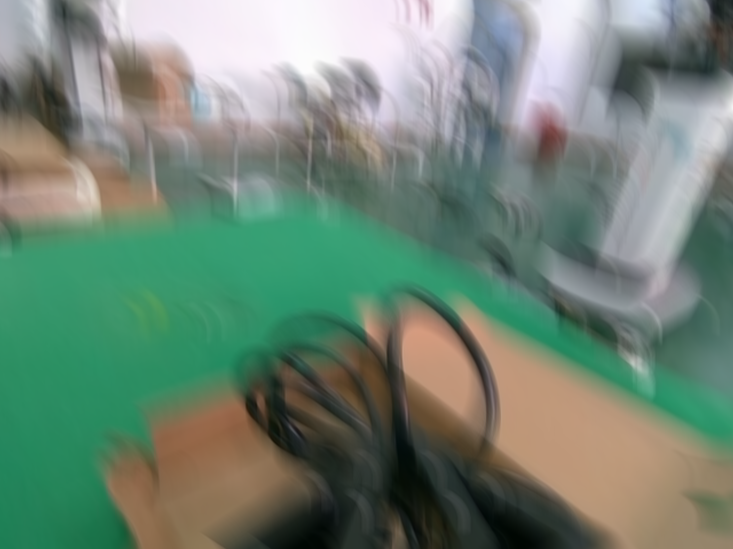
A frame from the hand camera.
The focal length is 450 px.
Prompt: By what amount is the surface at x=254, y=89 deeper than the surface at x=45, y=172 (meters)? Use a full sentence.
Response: The surface at x=254, y=89 sits deeper in the scene than the surface at x=45, y=172, by 3.08 m.

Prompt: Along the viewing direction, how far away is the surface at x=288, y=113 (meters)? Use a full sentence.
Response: The range from the camera to the surface at x=288, y=113 is 5.13 m.

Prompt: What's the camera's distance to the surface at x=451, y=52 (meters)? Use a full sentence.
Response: The scene depth at the surface at x=451, y=52 is 5.73 m.

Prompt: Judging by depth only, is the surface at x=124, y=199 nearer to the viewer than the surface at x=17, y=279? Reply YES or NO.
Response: NO.

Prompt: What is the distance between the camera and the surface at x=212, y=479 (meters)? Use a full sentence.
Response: The distance between the lens and the surface at x=212, y=479 is 0.31 m.

